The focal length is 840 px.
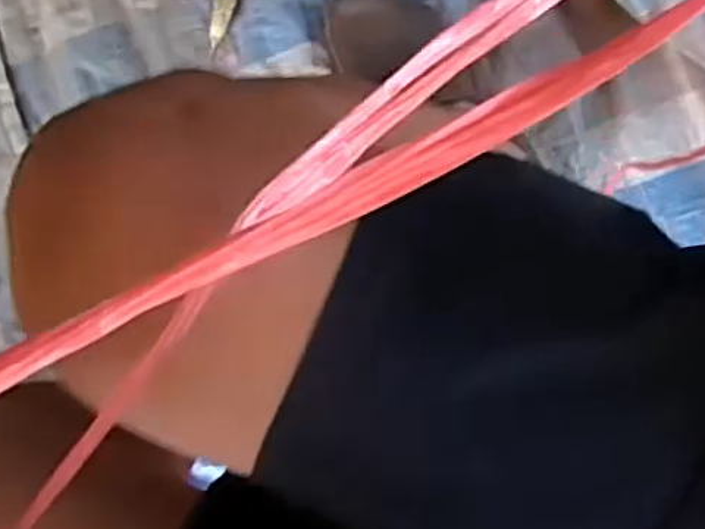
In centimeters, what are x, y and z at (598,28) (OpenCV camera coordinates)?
(21.1, -20.1, 69.1)

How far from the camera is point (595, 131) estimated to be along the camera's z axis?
0.700 meters

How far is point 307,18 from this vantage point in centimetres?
77.0

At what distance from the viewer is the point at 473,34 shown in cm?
17.1

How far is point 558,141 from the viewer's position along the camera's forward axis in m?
0.712

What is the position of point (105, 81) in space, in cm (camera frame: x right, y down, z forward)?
(-23.4, -17.8, 82.7)

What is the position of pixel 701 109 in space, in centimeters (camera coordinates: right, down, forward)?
(28.9, -12.8, 66.5)

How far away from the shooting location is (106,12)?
826mm

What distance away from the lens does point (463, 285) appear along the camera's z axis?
0.925 feet

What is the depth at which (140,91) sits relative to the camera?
0.265 m

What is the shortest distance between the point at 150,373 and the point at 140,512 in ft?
0.499

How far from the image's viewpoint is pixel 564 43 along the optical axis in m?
0.715

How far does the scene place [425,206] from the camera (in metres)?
0.277
